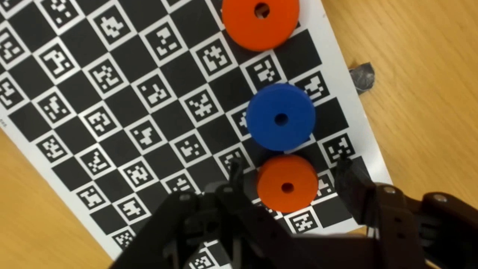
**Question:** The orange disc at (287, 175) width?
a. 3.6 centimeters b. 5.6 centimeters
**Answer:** a. 3.6 centimeters

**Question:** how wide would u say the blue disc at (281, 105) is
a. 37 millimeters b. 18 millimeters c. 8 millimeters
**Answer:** a. 37 millimeters

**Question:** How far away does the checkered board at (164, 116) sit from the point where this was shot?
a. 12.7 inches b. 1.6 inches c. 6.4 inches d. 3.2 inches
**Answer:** c. 6.4 inches

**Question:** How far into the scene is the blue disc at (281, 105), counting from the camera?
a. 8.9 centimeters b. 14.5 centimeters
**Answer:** b. 14.5 centimeters

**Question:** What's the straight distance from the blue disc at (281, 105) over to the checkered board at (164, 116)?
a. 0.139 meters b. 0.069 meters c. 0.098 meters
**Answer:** b. 0.069 meters

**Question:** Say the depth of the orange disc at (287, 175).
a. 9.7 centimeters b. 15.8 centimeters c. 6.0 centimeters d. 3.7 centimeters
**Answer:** b. 15.8 centimeters

